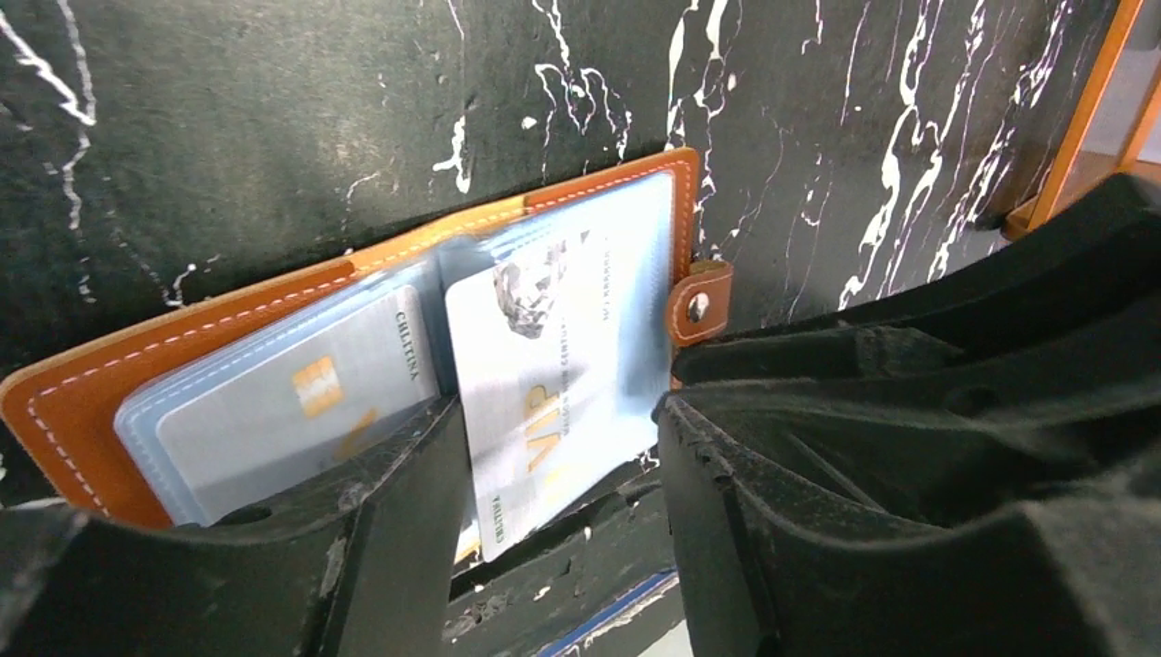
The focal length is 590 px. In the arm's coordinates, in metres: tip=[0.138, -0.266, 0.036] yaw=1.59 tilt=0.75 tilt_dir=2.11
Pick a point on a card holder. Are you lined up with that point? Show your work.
Card holder: at (206, 326)
Going straight down, the gripper lands at: (541, 390)
Gap right in the picture: about -0.066 m
Gap up in the picture: about 0.038 m
Picture right, in the arm's axes = (cos(yaw), sin(yaw)) = (cos(1.59), sin(1.59)) = (-0.019, 1.000)
Picture up, in the arm's axes = (-sin(yaw), cos(yaw)) = (-1.000, -0.019)
Move = gap right * picture right + gap up * picture up = -0.066 * (-0.019, 1.000) + 0.038 * (-1.000, -0.019) = (-0.037, -0.067) m
Target = tip + move = (0.138, -0.266) + (-0.037, -0.067) = (0.101, -0.333) m
Length of the move = sqrt((-0.037)^2 + (-0.067)^2) = 0.077 m
Lined up (within 0.02 m)? 0.077 >= 0.02, so no
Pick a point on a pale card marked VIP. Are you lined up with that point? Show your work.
Pale card marked VIP: at (548, 329)
Going straight down, the gripper lands at: (541, 390)
Gap right in the picture: about 0.002 m
Gap up in the picture: about 0.017 m
Picture right, in the arm's axes = (cos(yaw), sin(yaw)) = (cos(1.59), sin(1.59)) = (-0.019, 1.000)
Picture up, in the arm's axes = (-sin(yaw), cos(yaw)) = (-1.000, -0.019)
Move = gap right * picture right + gap up * picture up = 0.002 * (-0.019, 1.000) + 0.017 * (-1.000, -0.019) = (-0.017, 0.002) m
Target = tip + move = (0.138, -0.266) + (-0.017, 0.002) = (0.121, -0.264) m
Length of the move = sqrt((-0.017)^2 + 0.002^2) = 0.017 m
Lined up (within 0.02 m)? 0.017 < 0.02, so yes
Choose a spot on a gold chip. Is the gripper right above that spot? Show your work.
Gold chip: at (319, 385)
Going straight down, the gripper lands at: (541, 390)
Gap right in the picture: about -0.052 m
Gap up in the picture: about 0.022 m
Picture right, in the arm's axes = (cos(yaw), sin(yaw)) = (cos(1.59), sin(1.59)) = (-0.019, 1.000)
Picture up, in the arm's axes = (-sin(yaw), cos(yaw)) = (-1.000, -0.019)
Move = gap right * picture right + gap up * picture up = -0.052 * (-0.019, 1.000) + 0.022 * (-1.000, -0.019) = (-0.021, -0.052) m
Target = tip + move = (0.138, -0.266) + (-0.021, -0.052) = (0.117, -0.318) m
Length of the move = sqrt((-0.021)^2 + (-0.052)^2) = 0.056 m
Lined up (within 0.02 m)? 0.056 >= 0.02, so no
